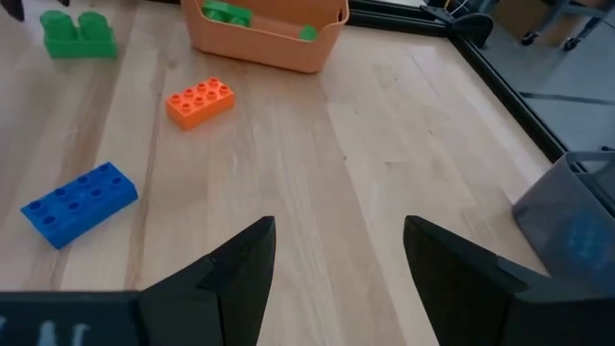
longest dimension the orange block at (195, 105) Approx. 67 millimetres
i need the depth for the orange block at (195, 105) Approx. 310 millimetres
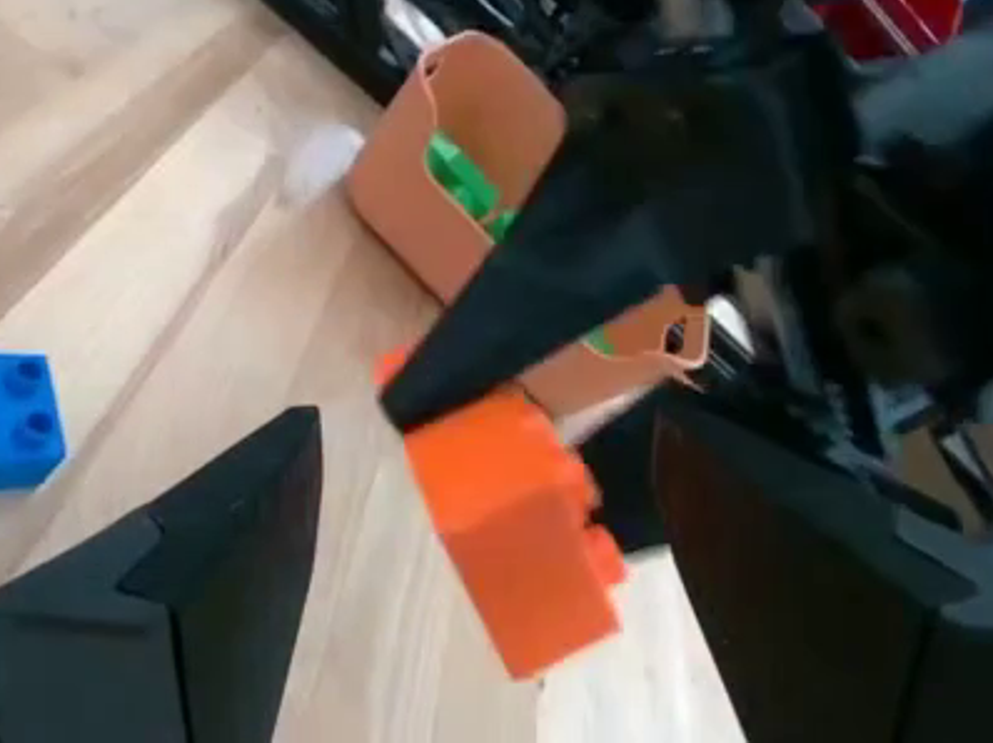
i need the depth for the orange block Approx. 121 millimetres
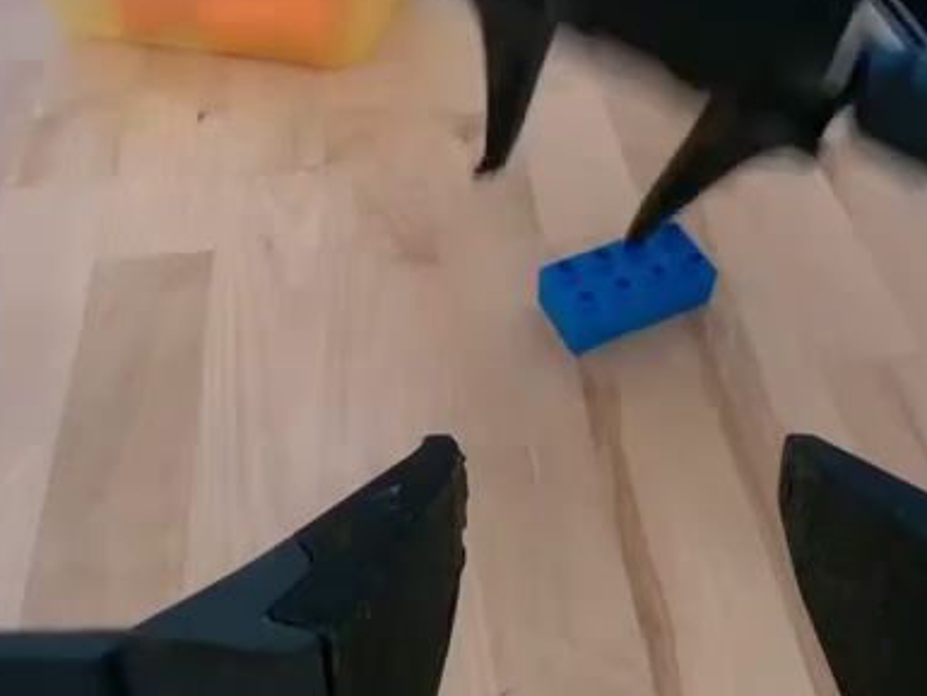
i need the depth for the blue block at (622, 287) Approx. 287 millimetres
